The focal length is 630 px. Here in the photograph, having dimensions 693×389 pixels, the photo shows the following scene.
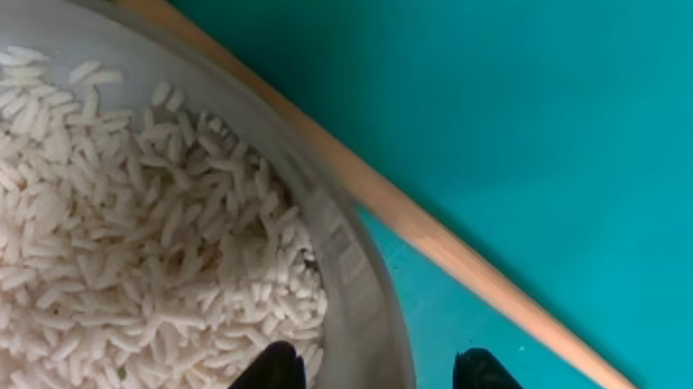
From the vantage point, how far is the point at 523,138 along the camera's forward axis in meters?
0.123

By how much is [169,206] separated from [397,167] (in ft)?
0.141

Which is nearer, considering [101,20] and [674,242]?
[101,20]

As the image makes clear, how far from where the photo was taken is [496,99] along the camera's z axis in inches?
4.74

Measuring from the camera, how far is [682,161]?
0.419 ft

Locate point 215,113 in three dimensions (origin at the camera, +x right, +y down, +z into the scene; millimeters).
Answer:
(-23, -14, 111)

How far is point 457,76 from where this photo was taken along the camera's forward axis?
118mm

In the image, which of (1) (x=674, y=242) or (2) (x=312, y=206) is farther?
(1) (x=674, y=242)

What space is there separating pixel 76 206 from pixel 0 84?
0.93 inches

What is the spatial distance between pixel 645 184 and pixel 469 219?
3.8 cm

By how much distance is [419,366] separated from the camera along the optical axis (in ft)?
0.455

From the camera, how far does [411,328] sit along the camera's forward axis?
13.5cm

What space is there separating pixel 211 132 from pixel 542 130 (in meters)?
0.064

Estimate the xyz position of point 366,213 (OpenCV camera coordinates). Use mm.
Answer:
(4, 4, 125)

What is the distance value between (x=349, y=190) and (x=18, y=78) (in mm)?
60

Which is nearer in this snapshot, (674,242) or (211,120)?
(211,120)

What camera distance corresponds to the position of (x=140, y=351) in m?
0.113

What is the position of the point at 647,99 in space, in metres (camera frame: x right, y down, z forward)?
(0.061, -0.019, 0.123)

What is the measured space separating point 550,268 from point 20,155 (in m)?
0.104

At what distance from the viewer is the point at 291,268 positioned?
0.116 meters

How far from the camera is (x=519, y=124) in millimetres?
122
